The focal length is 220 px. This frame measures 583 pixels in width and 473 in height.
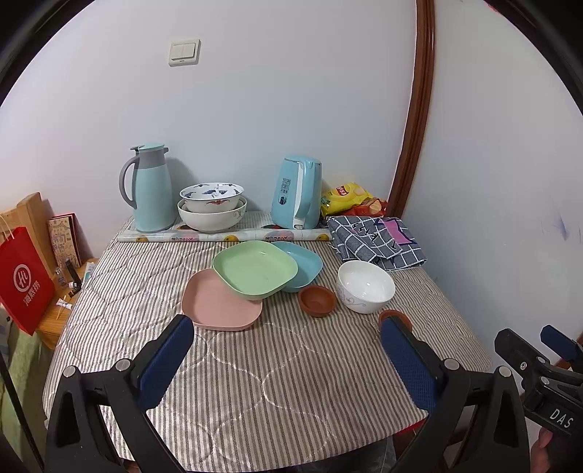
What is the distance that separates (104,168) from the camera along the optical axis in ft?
1.69

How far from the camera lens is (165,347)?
0.08 m

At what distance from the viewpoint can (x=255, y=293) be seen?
383 mm

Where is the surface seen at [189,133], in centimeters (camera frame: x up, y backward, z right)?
(35.7, -55.3, -29.4)

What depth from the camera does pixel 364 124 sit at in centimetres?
64.6

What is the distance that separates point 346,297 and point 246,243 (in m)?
0.23

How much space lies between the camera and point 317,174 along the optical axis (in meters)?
0.59

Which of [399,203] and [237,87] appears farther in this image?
[399,203]

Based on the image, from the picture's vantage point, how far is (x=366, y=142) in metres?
0.69

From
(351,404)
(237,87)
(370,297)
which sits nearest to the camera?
(351,404)

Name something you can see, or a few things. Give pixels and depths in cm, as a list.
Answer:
- green plate [254,270]: 43.5 cm
- light blue thermos jug [151,189]: 48.9 cm
- grey striped quilted cloth [226,392]: 26.0 cm
- white ceramic bowl [365,286]: 45.7 cm
- light blue electric kettle [297,192]: 57.3 cm
- blue plate [304,262]: 51.3 cm

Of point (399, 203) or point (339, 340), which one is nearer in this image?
point (339, 340)

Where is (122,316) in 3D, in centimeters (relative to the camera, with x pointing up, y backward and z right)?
(-11.9, -31.9, -30.7)

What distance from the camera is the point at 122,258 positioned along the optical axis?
1.458 feet

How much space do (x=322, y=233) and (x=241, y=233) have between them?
218 mm

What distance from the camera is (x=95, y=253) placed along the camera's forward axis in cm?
65.8

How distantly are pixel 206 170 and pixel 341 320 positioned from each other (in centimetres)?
56.9

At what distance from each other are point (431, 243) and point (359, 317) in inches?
18.82
